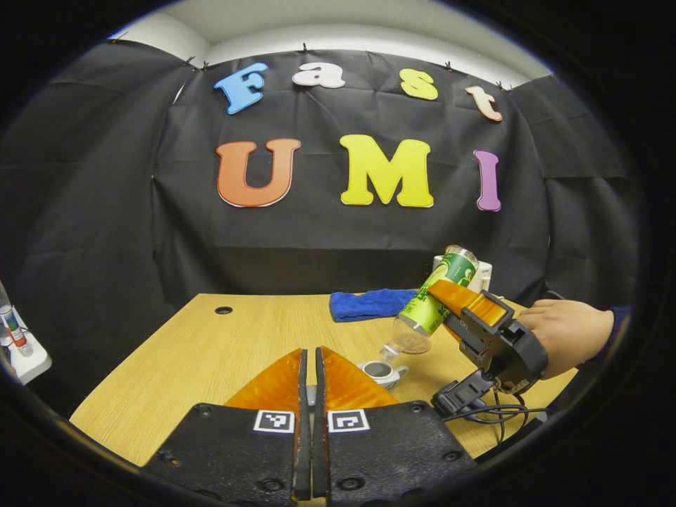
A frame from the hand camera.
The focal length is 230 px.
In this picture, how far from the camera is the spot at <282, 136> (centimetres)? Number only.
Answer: 71
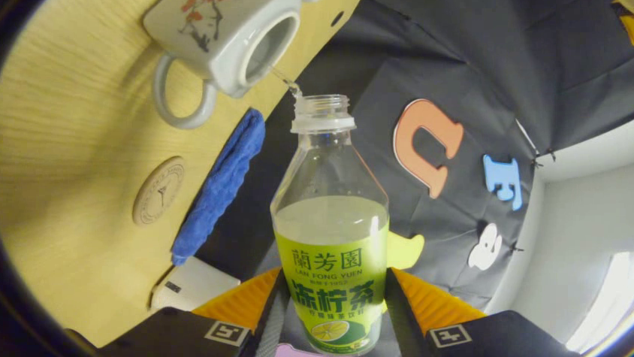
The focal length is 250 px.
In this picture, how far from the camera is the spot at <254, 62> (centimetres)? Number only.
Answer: 11
